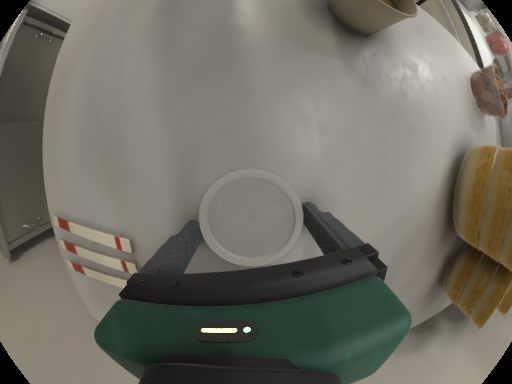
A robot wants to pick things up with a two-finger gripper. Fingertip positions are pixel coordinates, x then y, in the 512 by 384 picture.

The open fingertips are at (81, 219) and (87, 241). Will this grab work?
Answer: Yes

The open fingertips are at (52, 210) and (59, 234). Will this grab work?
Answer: No

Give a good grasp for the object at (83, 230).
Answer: [[81, 218], [88, 242]]

